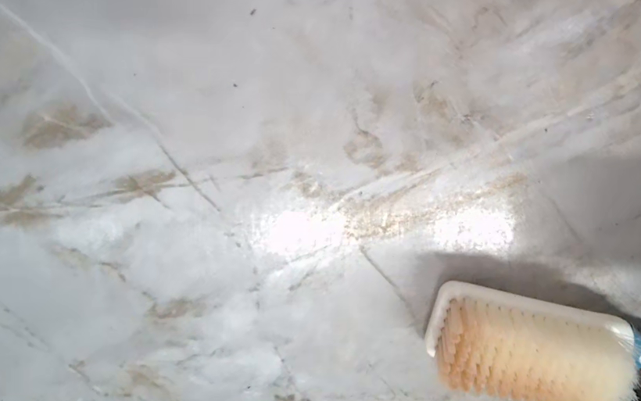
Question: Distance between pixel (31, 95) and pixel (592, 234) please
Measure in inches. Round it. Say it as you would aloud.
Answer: nine inches

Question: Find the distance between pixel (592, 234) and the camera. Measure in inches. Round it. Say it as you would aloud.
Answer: nine inches

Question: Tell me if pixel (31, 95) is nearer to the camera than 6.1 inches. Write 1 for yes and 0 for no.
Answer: 0

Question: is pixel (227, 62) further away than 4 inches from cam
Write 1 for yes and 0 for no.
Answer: 1

